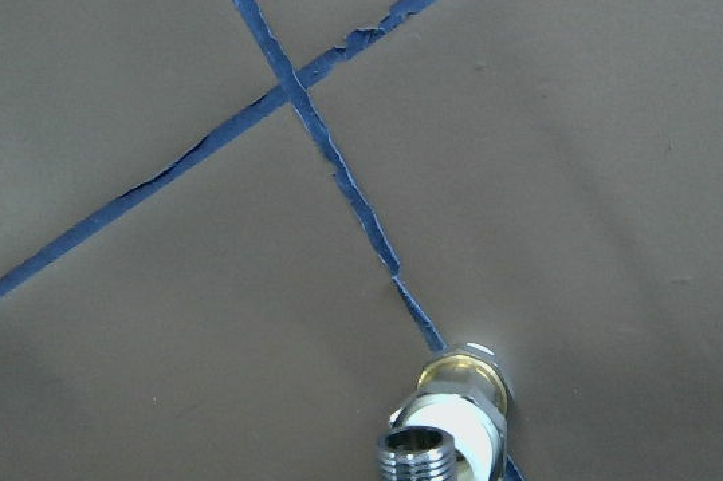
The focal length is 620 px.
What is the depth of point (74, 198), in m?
0.343
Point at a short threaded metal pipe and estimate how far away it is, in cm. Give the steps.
Position in the image: (416, 456)
Endpoints: (380, 480), (455, 478)
Size in pixels = √((455 − 380)² + (480 − 478)²) = 75 px
Actual size ≈ 2.1 cm
Depth = focal length × actual size / size in pixels = 620 × 2.1 / 75 = 17.4 cm
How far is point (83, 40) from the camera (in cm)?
33.4
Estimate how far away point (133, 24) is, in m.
0.324
